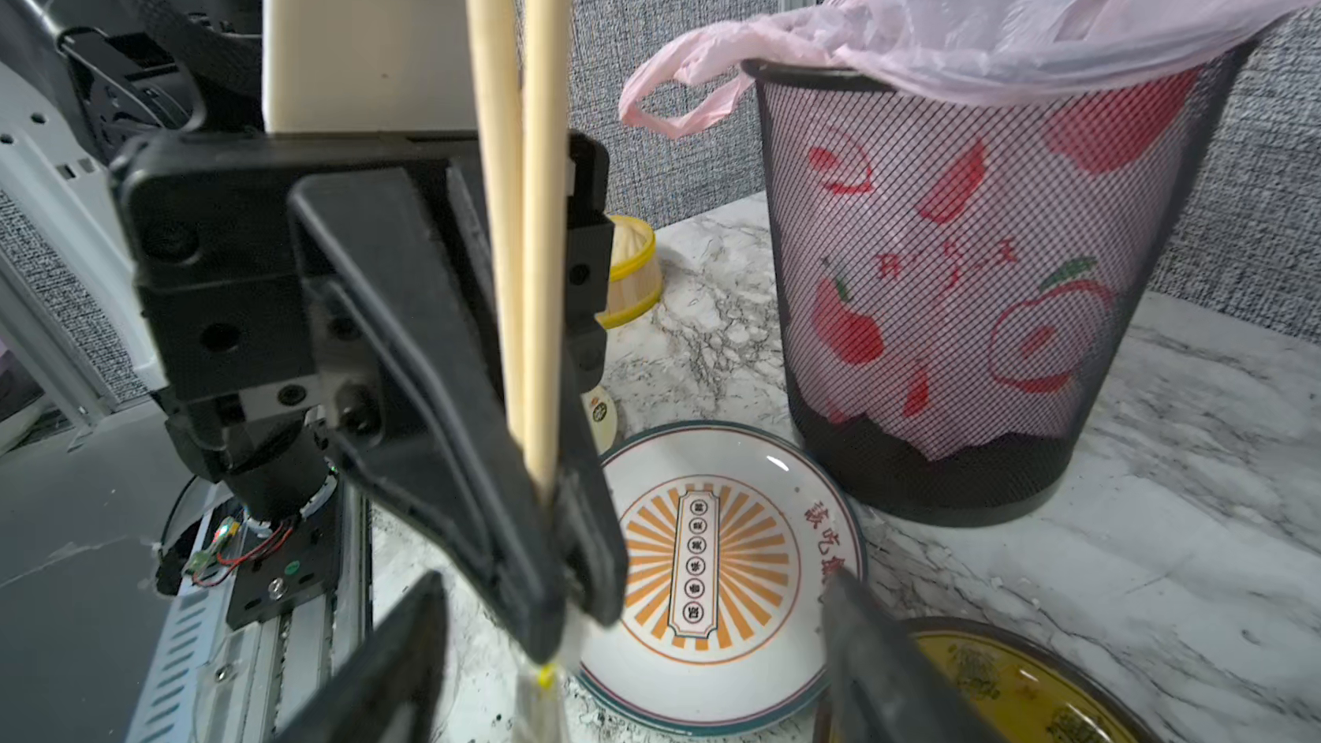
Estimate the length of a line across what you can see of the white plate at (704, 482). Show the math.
Real size ≈ 19.5 cm
Opposite edges: (709, 735), (743, 425)
Size in the image = √((743 - 709)² + (735 - 425)²) = 312 px
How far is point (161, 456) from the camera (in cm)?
54.5
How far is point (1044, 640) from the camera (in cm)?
28.1
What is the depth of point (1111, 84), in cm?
18.9
